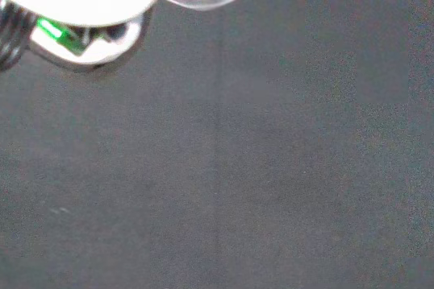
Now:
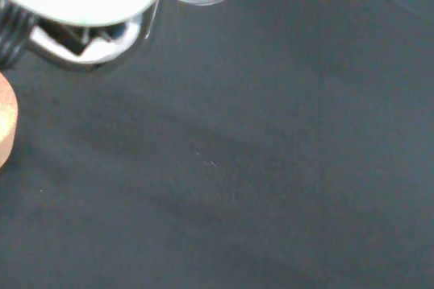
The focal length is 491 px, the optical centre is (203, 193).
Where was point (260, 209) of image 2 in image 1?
[126, 256]
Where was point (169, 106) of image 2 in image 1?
[9, 155]
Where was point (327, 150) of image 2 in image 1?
[226, 164]
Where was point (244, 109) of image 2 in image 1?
[113, 137]
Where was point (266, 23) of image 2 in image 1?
[150, 33]
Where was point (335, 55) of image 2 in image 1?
[241, 50]
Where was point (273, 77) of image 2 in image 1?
[155, 92]
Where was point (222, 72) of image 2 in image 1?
[86, 101]
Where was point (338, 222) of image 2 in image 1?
[237, 250]
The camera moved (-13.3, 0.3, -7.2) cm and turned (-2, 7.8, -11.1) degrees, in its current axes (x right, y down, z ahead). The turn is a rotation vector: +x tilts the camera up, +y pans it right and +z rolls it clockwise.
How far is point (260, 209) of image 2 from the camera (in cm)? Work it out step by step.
In image 1: (126, 256)
Lens distortion: small
Corrected for the turn = (126, 256) rotated by (2, -7.8, 11.1) degrees = (47, 217)
Parallax in x = 47 - 260 = -213 px
Pixels from centre = 47 - 203 = -156 px
Depth = (focal length * move right - pixels from centre * move ahead) / parallax = (491 * (-13.3) - (-156) * (-7.2)) / (-213) = (-6530.3 - 1123.2) / (-213) = -7653.5 / (-213) = 35.9 cm
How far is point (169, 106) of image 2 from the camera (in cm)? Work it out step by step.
In image 1: (9, 155)
Lens distortion: small
Corrected for the turn = (9, 155) rotated by (2, -7.8, 11.1) degrees = (-60, 89)
Parallax in x = -60 - 169 = -229 px
Pixels from centre = -60 - 203 = -263 px
Depth = (focal length * move right - pixels from centre * move ahead) / parallax = (491 * (-13.3) - (-263) * (-7.2)) / (-229) = (-6530.3 - 1893.6) / (-229) = -8423.9 / (-229) = 36.8 cm
